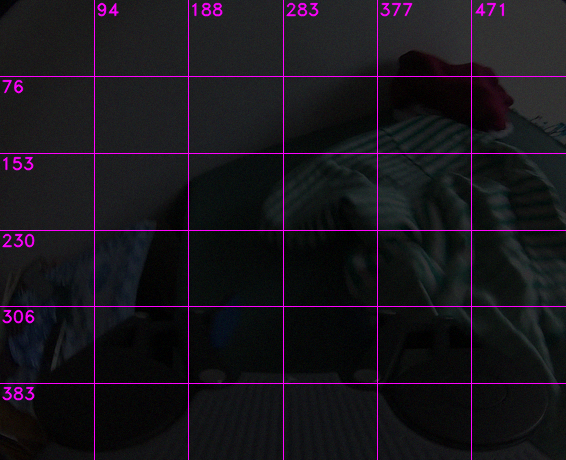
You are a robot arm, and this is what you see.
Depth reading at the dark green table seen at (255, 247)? ~354 millimetres
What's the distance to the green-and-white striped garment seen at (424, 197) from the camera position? ~303 millimetres
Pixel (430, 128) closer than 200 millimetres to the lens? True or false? false
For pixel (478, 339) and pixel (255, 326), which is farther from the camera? pixel (255, 326)
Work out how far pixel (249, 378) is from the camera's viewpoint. ~60 millimetres
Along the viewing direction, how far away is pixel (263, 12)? ~333 millimetres
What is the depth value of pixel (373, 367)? ~63 millimetres
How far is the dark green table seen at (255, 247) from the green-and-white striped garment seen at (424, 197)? ~235 millimetres
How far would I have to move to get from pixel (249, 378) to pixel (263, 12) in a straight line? ~509 millimetres
